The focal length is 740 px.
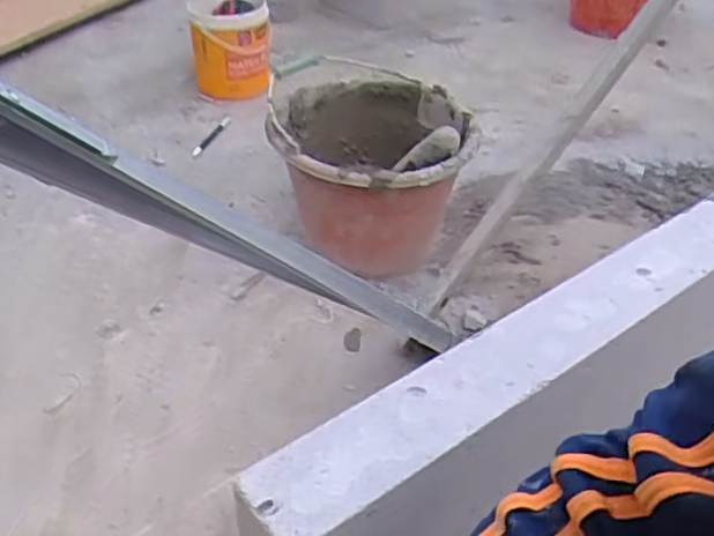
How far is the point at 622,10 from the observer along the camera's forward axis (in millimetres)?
2141

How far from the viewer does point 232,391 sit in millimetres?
862

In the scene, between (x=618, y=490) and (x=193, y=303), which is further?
(x=193, y=303)

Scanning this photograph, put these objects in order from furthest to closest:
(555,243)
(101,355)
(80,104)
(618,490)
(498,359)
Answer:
(80,104) > (555,243) > (101,355) > (498,359) > (618,490)

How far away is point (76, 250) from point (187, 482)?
17.96 inches

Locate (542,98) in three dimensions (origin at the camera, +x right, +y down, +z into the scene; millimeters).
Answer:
(370, -338, 1468)

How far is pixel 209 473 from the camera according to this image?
0.772 metres

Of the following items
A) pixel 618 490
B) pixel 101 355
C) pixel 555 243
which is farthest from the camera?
pixel 555 243

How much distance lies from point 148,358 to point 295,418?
0.209 metres

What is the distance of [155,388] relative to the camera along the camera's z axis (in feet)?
2.844

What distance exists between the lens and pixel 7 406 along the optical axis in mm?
848

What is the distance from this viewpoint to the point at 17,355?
91.0cm

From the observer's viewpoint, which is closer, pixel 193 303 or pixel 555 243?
pixel 193 303

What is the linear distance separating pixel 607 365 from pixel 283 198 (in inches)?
26.29

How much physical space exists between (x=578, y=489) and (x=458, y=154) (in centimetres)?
58.3

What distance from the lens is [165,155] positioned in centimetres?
128.4

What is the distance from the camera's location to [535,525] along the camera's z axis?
399mm

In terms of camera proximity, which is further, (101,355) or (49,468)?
(101,355)

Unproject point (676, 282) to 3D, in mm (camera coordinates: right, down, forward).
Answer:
(305, 14, 704)

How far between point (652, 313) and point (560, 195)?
57.7 cm

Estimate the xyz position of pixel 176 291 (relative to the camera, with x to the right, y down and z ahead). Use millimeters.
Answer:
(-246, 32, 1003)

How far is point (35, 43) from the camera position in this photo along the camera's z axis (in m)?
1.668

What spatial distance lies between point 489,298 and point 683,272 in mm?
325
